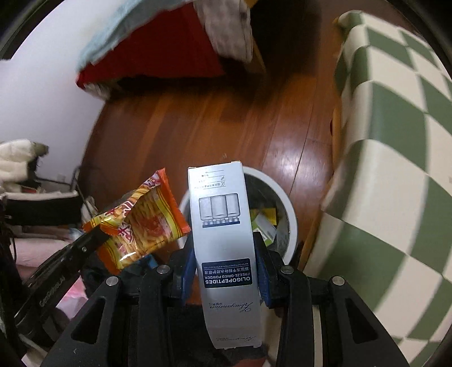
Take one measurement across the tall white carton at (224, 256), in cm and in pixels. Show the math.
Real size ≈ 3.5 cm
Edges: (195, 260), (255, 253)
Apparent size = √((255 - 195)² + (260 - 253)²) = 60 px
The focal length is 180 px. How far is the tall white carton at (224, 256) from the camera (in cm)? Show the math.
Depth = focal length · real size / apparent size = 180 · 3.5 / 60 = 10.5 cm
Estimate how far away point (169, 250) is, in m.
0.695
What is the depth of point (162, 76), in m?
0.750
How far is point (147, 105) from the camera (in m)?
0.927
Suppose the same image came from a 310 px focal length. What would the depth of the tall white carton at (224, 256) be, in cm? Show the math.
Depth = focal length · real size / apparent size = 310 · 3.5 / 60 = 18.1 cm
